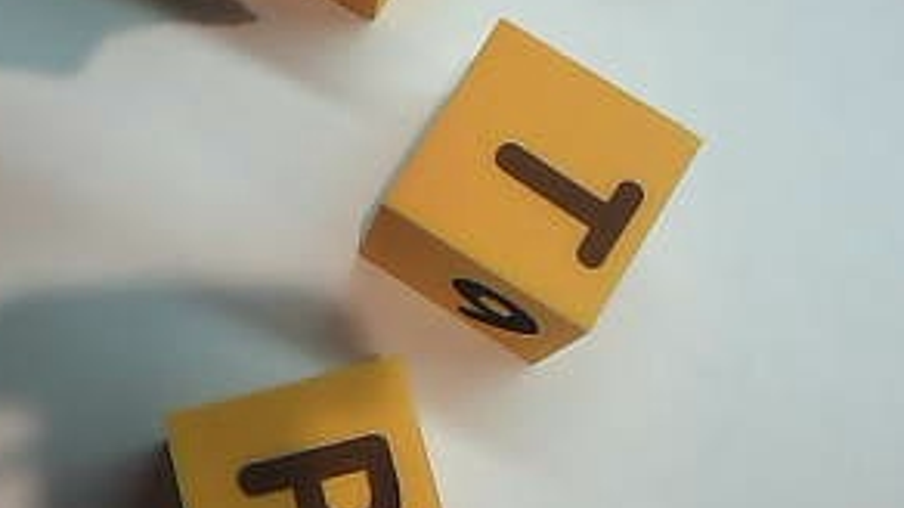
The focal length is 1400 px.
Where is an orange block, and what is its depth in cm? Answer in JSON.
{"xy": [515, 221], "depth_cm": 29.4}
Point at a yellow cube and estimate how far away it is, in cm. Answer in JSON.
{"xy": [301, 478], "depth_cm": 28.0}
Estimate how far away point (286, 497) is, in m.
0.280
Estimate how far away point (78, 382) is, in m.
0.333
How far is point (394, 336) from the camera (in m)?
0.339
